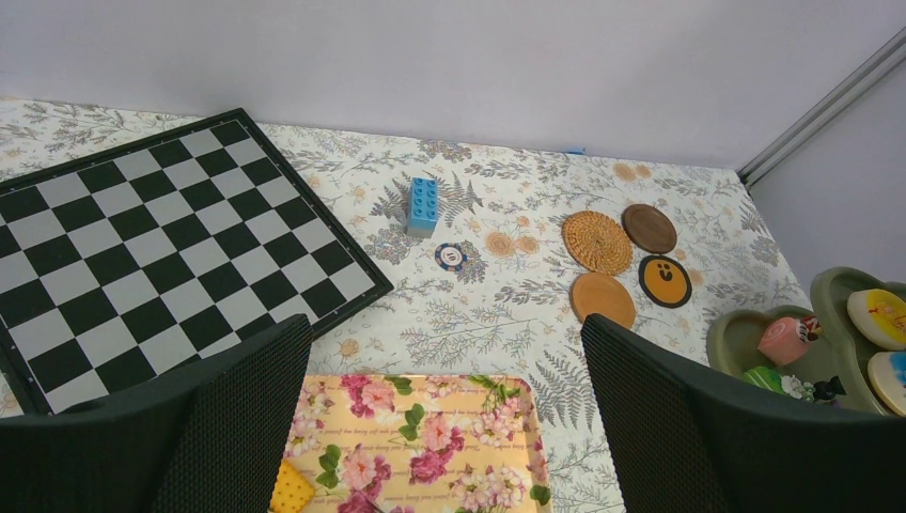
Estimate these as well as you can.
### Which side of the poker chip located at (451, 257), right or left from the camera's view, is farther from the yellow square cracker located at (294, 491) for a hand to reach in?
right

### Would the chessboard located at (174, 243) mostly fit inside a crop of the image's right half?
no

### Taking x as the pixel column, increasing rightward, which object would argmin over x return: the yellow square cracker located at (294, 491) or the poker chip located at (451, 257)?
the yellow square cracker

### Under the rule 'ignore the yellow square cracker located at (294, 491) unless it is the nearer of it and the poker chip located at (451, 257) to the lens', is the yellow square cracker located at (294, 491) ignored?
no

### Would it be accurate to say the yellow square cracker located at (294, 491) is farther from the camera than the poker chip located at (451, 257)?
no

